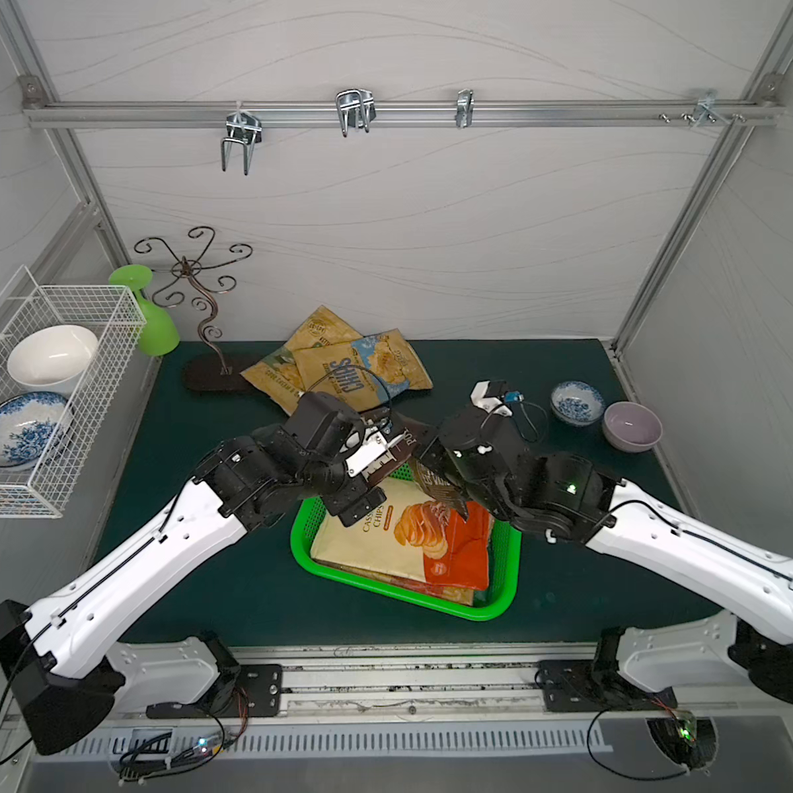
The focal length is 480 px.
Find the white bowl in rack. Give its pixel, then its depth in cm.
(56, 355), 73.0 cm
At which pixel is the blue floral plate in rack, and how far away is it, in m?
(13, 432), 0.658 m
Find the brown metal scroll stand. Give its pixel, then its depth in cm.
(209, 376), 115.0 cm
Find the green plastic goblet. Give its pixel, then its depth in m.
(160, 336), 0.977 m
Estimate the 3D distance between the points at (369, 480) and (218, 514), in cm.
28.3
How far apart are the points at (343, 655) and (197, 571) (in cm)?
45.2
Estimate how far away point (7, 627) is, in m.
0.393
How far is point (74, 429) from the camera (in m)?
0.631
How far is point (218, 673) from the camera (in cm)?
63.1
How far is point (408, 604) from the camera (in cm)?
75.3
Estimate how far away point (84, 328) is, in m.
0.729
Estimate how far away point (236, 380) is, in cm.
114.0
